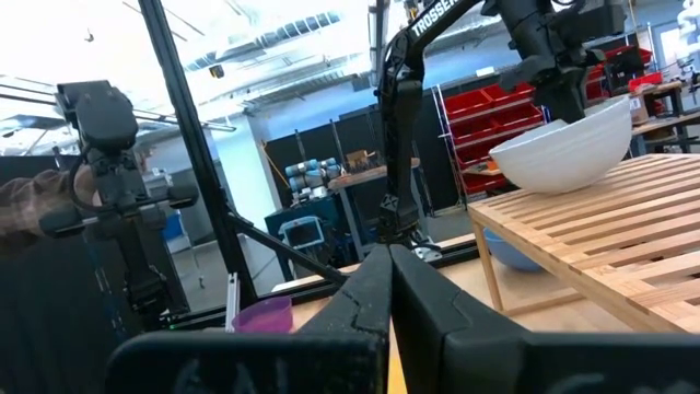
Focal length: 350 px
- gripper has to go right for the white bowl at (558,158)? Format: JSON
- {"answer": true}
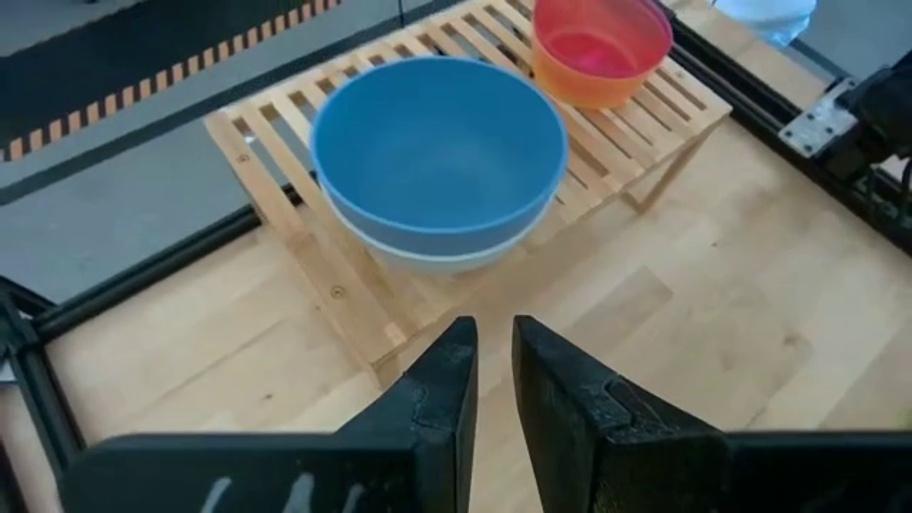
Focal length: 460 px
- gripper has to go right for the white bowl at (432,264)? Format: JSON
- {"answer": false}
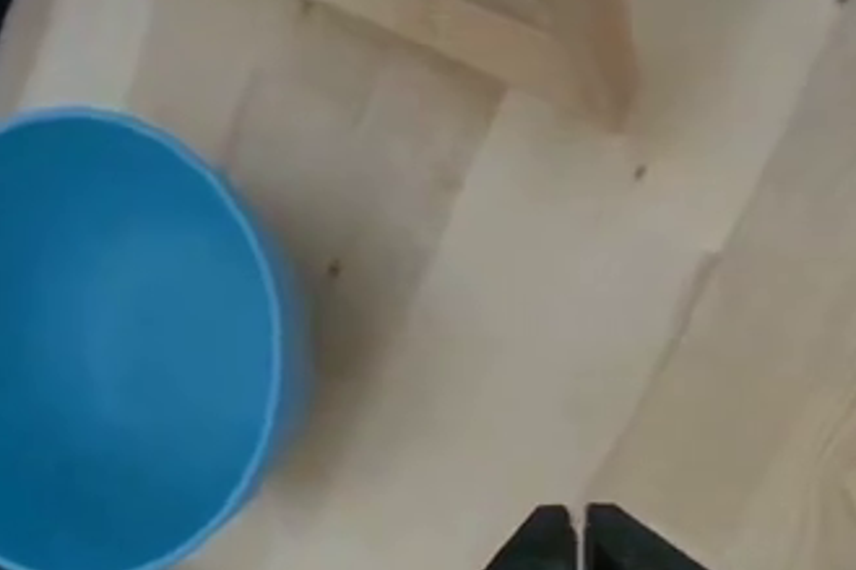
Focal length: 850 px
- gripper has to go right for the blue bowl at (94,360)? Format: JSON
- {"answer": false}
